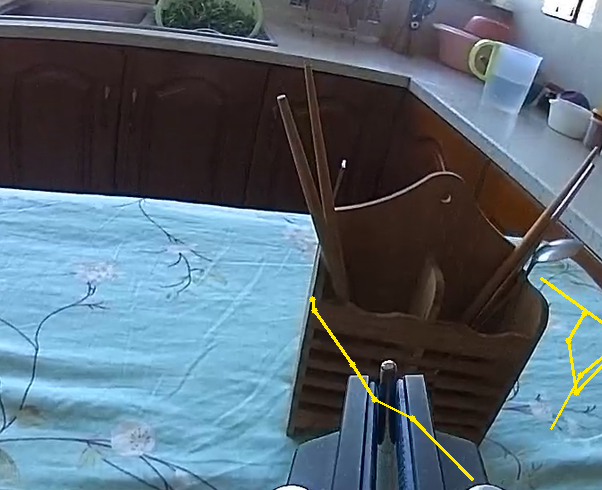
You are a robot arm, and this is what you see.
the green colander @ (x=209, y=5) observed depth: 152.3 centimetres
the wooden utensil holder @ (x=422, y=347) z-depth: 34.4 centimetres
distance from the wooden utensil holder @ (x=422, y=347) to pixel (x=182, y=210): 36.3 centimetres
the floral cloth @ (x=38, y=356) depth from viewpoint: 39.3 centimetres
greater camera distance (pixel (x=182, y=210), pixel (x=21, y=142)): Pixel (x=21, y=142)
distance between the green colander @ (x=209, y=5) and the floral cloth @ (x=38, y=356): 137.5 centimetres
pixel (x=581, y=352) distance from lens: 53.5 centimetres
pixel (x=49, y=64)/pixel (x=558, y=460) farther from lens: Pixel (x=49, y=64)
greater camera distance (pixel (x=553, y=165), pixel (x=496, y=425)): Pixel (x=553, y=165)
